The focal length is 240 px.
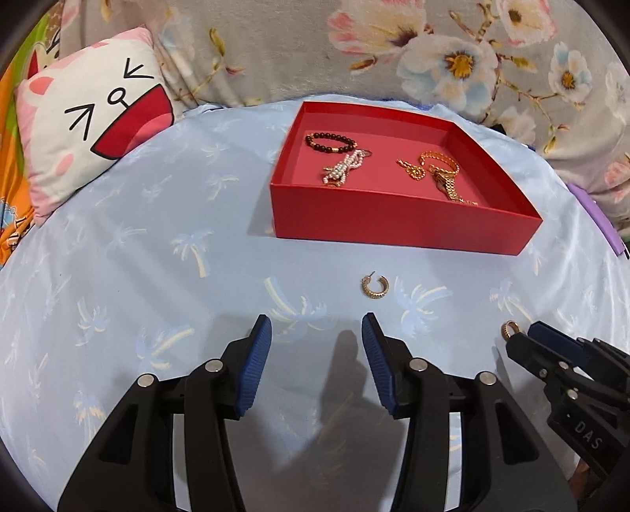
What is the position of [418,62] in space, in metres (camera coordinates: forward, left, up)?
(0.322, -0.197, 0.372)

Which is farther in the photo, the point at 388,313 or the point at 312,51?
the point at 312,51

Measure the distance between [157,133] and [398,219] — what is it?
0.438 metres

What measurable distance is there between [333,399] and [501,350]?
0.121 m

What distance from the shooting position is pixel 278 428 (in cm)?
9.7

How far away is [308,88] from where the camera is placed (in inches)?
16.16

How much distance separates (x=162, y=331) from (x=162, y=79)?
1.657 feet

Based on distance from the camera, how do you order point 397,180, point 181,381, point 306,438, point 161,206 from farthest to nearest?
1. point 397,180
2. point 161,206
3. point 306,438
4. point 181,381

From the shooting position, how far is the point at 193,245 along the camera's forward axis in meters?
0.178

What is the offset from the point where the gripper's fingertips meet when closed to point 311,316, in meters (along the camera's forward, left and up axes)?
(0.012, 0.002, -0.002)

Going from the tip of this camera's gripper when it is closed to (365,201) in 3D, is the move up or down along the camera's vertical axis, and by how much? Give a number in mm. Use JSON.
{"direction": "up", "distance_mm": 70}

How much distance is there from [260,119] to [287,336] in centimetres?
35.0

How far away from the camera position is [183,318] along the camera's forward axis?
135mm

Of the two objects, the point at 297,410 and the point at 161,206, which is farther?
the point at 161,206

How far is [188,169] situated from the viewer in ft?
0.858

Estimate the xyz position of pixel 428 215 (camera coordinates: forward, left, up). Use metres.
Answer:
(0.158, -0.081, 0.028)

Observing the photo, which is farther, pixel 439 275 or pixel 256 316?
pixel 439 275

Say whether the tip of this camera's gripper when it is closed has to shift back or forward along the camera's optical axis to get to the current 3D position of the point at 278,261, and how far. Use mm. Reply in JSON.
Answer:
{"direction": "forward", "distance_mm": 40}

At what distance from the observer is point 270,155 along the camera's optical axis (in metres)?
0.278

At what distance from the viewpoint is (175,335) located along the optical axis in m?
0.126

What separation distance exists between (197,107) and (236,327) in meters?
0.541

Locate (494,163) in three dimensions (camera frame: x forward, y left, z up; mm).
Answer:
(213, -212, 109)

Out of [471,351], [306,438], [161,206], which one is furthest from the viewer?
[161,206]

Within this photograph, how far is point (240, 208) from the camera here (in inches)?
8.24

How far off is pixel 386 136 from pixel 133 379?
41.0 centimetres

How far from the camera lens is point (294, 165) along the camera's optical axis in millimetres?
250

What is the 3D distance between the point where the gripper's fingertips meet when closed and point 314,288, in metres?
0.029
